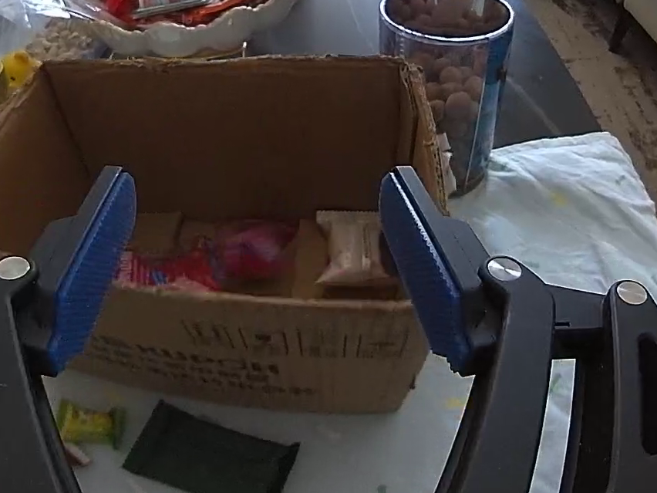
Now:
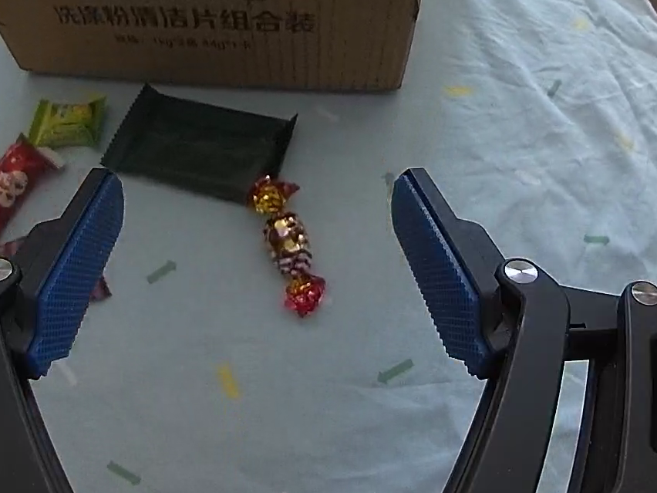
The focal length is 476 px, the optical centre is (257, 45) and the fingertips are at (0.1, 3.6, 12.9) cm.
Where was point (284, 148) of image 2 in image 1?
[286, 473]
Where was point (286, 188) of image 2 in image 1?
out of view
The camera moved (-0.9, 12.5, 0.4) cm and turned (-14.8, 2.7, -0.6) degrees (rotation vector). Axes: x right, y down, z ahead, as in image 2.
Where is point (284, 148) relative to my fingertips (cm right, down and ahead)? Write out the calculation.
Same point in image 1: (286, 473)
Lens distortion: too large to triangulate
Depth ≈ 22.3 cm
Right of the camera = (x − centre x) × depth / focal length = (284 − 257) × 22.3 / 476 = 1.3 cm
Down from the camera = (y − centre y) × depth / focal length = (148 − 45) × 22.3 / 476 = 4.8 cm
Offset = (right, down, depth) − fingertips = (1.3, 4.8, 22.3) − (0.1, 3.6, 12.9) = (1.2, 1.2, 9.4) cm
Is that point where the fingertips would close? no
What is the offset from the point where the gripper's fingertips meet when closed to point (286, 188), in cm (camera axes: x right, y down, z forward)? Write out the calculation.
Same point in image 1: out of view, so can't triangulate
Depth ≈ 20.4 cm
Right of the camera ≈ 1.3 cm
Down from the camera ≈ 6.3 cm
Offset = (right, down, depth) − fingertips = (1.3, 6.3, 20.4) − (0.1, 3.6, 12.9) = (1.2, 2.7, 7.5) cm
Is that point where the fingertips would close? no
